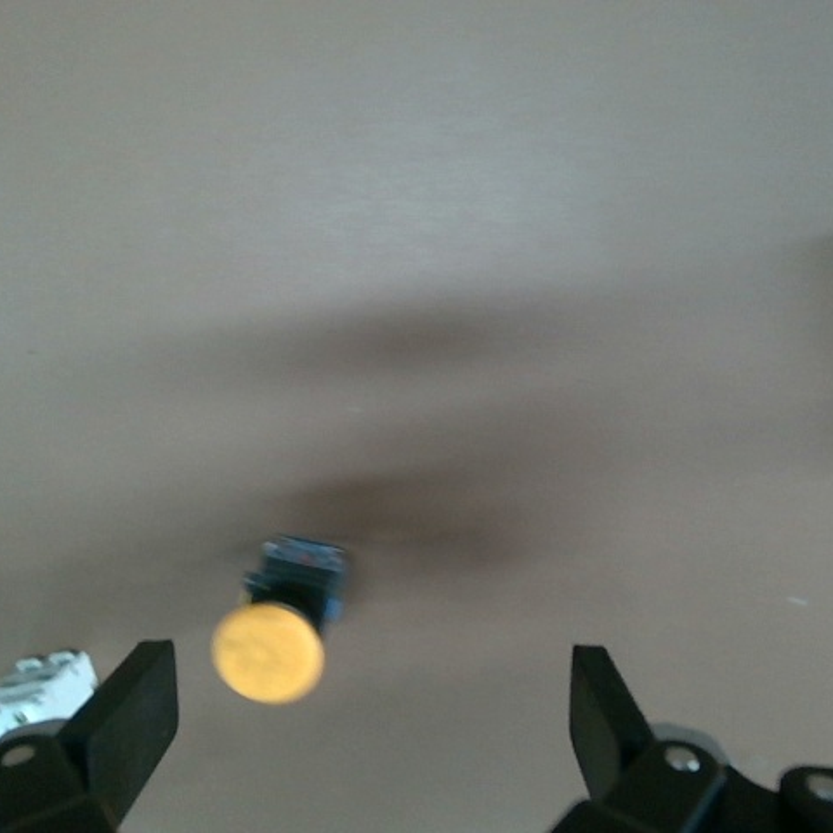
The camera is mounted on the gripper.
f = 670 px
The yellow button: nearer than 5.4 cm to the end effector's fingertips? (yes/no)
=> No
